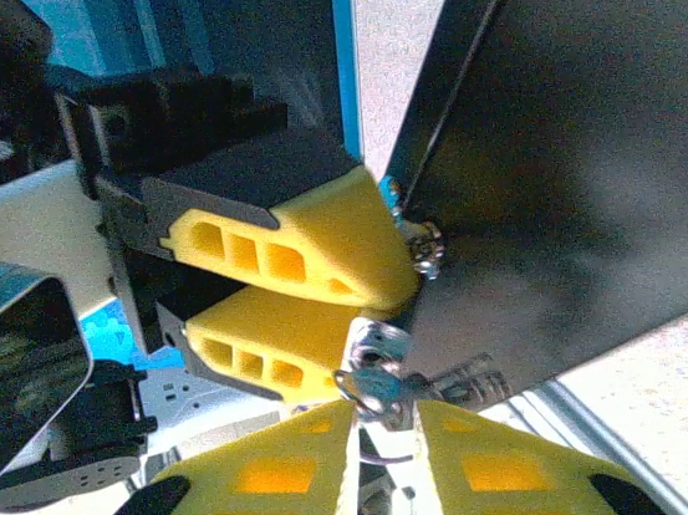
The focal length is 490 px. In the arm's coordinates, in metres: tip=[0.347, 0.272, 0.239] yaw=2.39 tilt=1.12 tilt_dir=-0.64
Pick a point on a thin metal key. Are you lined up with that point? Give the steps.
Thin metal key: pixel (375, 377)
Where the gripper would land, going straight down: right of the picture
Gap right in the picture ≈ -0.025 m
Gap up in the picture ≈ -0.016 m
Picture right, in the arm's axes = (cos(yaw), sin(yaw)) = (cos(2.39), sin(2.39)) = (-0.731, 0.683)
Picture up, in the arm's axes = (-sin(yaw), cos(yaw)) = (-0.683, -0.731)
Move = gap right × picture right + gap up × picture up = -0.025 × (-0.731, 0.683) + (-0.016) × (-0.683, -0.731) = (0.029, -0.005) m
Target = tip + move = (0.347, 0.272) + (0.029, -0.005) = (0.376, 0.267) m
Length of the move = √(0.029² + (-0.005)²) = 0.029 m
Lined up (within 0.02 m)? 0.029 ≥ 0.02, so no
